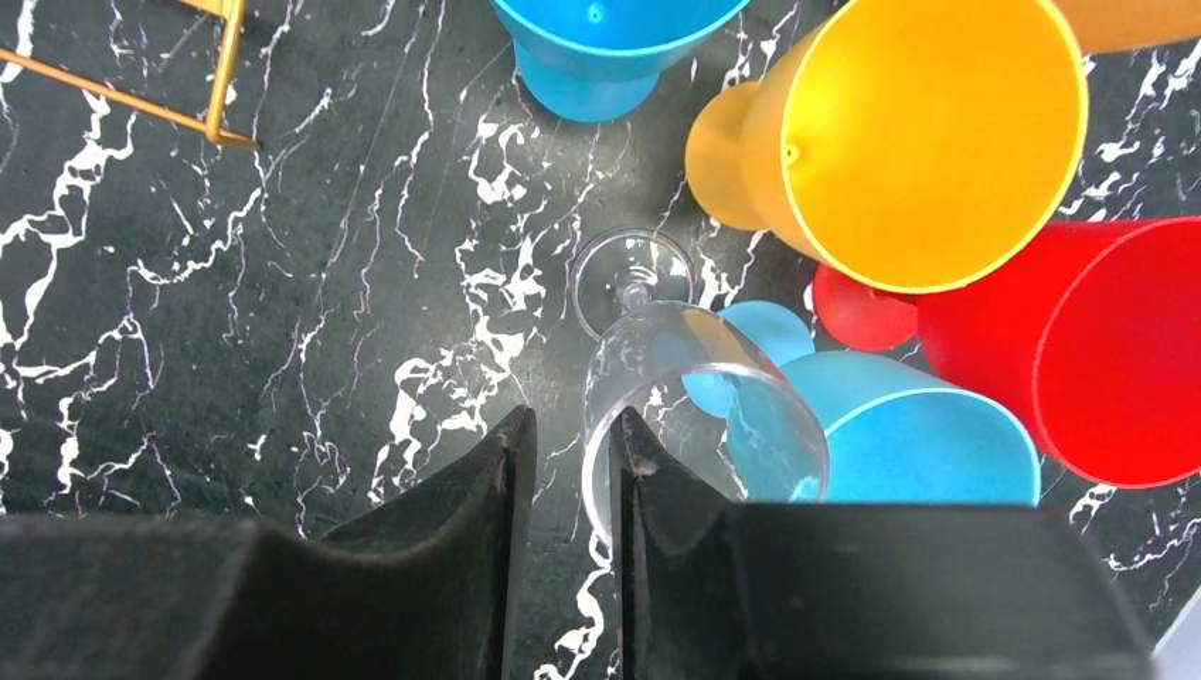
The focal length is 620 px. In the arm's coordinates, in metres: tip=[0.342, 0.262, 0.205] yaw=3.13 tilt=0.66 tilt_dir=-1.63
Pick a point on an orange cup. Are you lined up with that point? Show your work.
Orange cup: at (894, 152)
Where the gripper would land if lowered vertically: (569, 304)
Error right in the picture ≈ 0.126 m
Error up in the picture ≈ 0.071 m
Picture right, in the arm's axes = (cos(yaw), sin(yaw)) = (cos(3.13), sin(3.13)) = (-1.000, 0.012)
Picture up, in the arm's axes = (-sin(yaw), cos(yaw)) = (-0.012, -1.000)
Move = error right * picture right + error up * picture up = 0.126 * (-1.000, 0.012) + 0.071 * (-0.012, -1.000) = (-0.127, -0.069) m
New position = tip + move = (0.342, 0.262) + (-0.127, -0.069) = (0.215, 0.193) m
Length of the move = sqrt((-0.127)^2 + (-0.069)^2) = 0.145 m
Lined up (within 0.02 m)? 0.145 >= 0.02, so no
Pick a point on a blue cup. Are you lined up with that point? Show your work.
Blue cup: at (568, 63)
Where the gripper would land if lowered vertically: (569, 304)
Error right in the picture ≈ 0.001 m
Error up in the picture ≈ 0.089 m
Picture right, in the arm's axes = (cos(yaw), sin(yaw)) = (cos(3.13), sin(3.13)) = (-1.000, 0.012)
Picture up, in the arm's axes = (-sin(yaw), cos(yaw)) = (-0.012, -1.000)
Move = error right * picture right + error up * picture up = 0.001 * (-1.000, 0.012) + 0.089 * (-0.012, -1.000) = (-0.002, -0.089) m
New position = tip + move = (0.342, 0.262) + (-0.002, -0.089) = (0.340, 0.173) m
Length of the move = sqrt((-0.002)^2 + (-0.089)^2) = 0.089 m
Lined up (within 0.02 m)? 0.089 >= 0.02, so no
